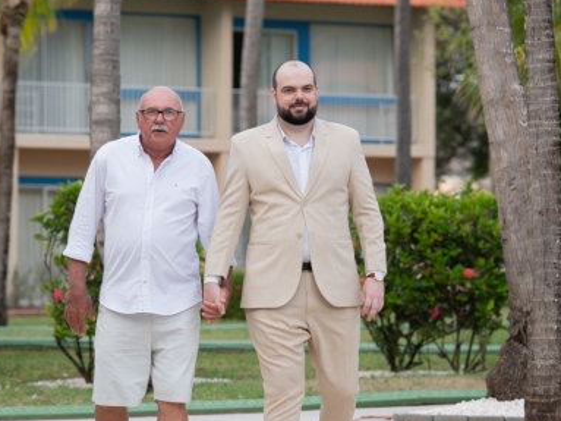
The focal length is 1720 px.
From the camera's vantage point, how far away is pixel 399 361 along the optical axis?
17428 millimetres

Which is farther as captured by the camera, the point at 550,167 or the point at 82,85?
the point at 82,85

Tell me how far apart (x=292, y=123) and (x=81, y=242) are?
3.65 feet

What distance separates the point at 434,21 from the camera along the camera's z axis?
111 feet

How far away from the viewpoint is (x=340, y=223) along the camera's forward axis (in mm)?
7867

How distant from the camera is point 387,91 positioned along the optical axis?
35577mm

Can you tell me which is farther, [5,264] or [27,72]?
[27,72]

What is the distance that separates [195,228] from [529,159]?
3.26 meters

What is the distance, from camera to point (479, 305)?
647 inches

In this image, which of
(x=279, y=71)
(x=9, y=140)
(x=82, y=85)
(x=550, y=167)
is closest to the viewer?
(x=279, y=71)

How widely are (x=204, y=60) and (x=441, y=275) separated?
1881 centimetres

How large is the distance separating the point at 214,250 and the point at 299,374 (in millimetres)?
678

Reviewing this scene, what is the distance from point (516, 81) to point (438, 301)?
193 inches

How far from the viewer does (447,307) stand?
1651cm

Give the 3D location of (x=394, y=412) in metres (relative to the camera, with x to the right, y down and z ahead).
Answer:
(0.88, 1.55, 13.16)

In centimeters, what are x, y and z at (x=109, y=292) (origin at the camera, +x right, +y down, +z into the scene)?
(-78, 37, 784)

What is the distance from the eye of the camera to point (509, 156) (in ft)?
39.5

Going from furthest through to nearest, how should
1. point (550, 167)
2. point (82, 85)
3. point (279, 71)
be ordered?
point (82, 85) → point (550, 167) → point (279, 71)

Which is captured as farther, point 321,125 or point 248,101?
point 248,101

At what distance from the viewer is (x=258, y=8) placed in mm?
27811

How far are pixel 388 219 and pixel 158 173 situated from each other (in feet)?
28.8

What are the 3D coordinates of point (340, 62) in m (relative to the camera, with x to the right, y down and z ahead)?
(1.23, -3.02, 35.23)

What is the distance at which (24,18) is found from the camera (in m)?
26.7
